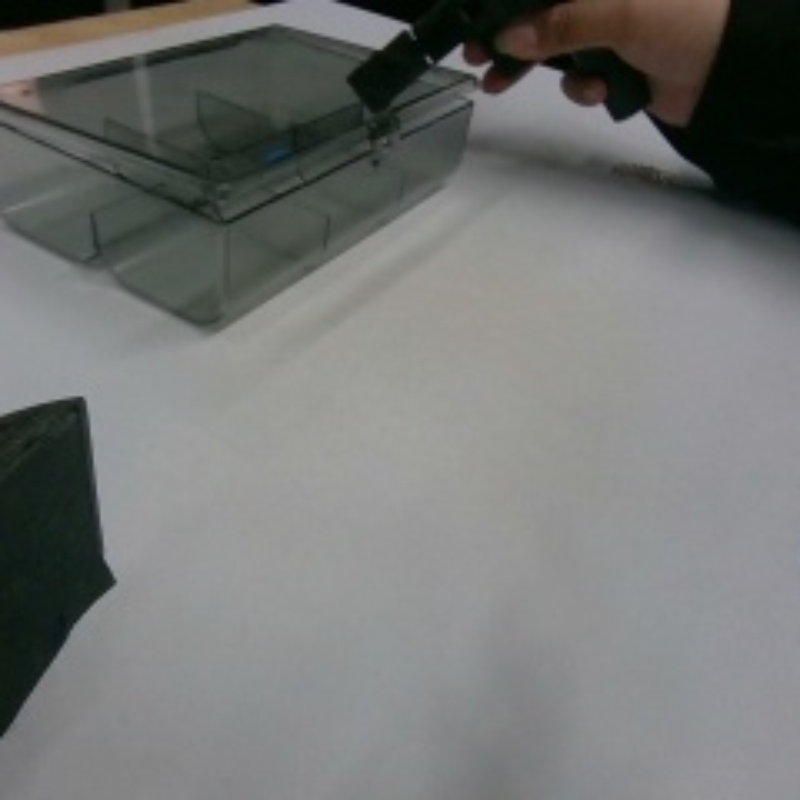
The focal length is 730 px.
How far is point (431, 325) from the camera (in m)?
0.28
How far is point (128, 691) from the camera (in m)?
0.15
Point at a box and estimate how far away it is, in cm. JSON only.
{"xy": [195, 165], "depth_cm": 22.9}
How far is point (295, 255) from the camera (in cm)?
27.5
